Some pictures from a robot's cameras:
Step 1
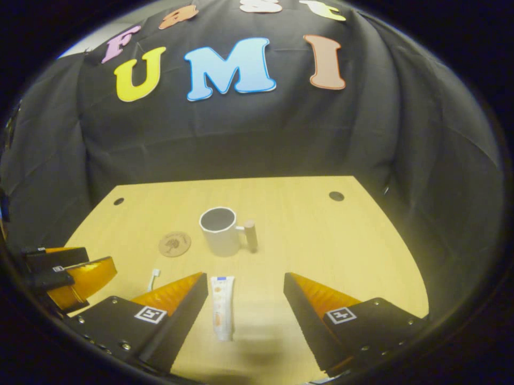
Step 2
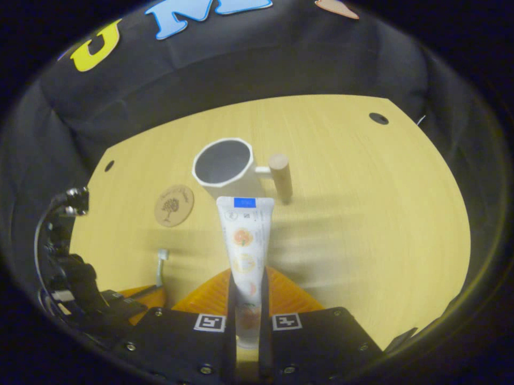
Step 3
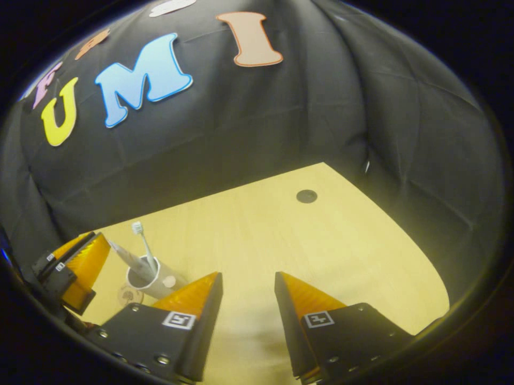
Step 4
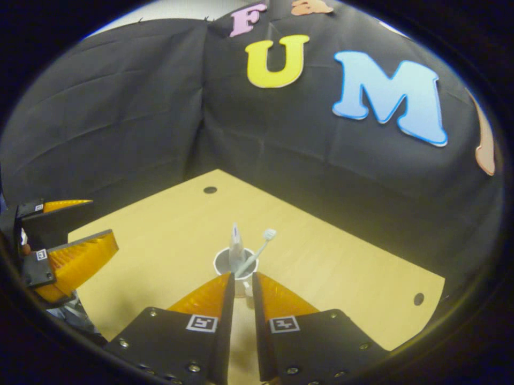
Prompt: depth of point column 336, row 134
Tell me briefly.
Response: 18.2 inches, roughly.

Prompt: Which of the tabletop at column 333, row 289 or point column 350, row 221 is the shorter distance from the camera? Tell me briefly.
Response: It looks like the tabletop at column 333, row 289 is nearer.

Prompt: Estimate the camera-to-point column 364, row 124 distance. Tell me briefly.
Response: It's roughly 15.1 inches from the lens.

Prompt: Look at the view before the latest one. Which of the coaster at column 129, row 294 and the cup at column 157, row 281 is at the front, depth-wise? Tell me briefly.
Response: That's the cup.

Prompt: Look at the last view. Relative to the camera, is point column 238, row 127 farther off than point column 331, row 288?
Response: yep

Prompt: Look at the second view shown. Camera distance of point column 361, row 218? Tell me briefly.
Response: Point column 361, row 218 sits about 9.2 inches away.

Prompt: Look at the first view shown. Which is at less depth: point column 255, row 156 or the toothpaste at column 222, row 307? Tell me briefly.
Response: The toothpaste at column 222, row 307.

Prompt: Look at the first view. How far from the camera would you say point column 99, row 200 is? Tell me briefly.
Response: Maybe 28.1 inches.

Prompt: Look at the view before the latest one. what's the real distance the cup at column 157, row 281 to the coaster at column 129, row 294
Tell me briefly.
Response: About 6.3 inches, straight-line.

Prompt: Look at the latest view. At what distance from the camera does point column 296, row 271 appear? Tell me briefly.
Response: Depth: 13.6 inches.

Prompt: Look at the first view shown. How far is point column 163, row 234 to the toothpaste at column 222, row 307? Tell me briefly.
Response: Estimated: 10.7 inches.

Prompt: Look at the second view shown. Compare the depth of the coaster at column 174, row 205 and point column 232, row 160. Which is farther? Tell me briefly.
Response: The coaster at column 174, row 205 is further.

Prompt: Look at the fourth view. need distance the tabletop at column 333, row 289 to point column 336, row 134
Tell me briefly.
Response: About 18.1 inches.

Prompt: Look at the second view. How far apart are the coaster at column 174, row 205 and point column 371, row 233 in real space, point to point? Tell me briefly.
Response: It's about 13.3 inches.

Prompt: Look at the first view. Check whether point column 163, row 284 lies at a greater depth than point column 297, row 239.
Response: nope

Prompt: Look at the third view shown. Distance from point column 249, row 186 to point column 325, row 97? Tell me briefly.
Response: Close to 16.1 inches.

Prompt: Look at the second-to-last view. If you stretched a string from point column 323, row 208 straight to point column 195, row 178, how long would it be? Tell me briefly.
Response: About 15.1 inches apart.

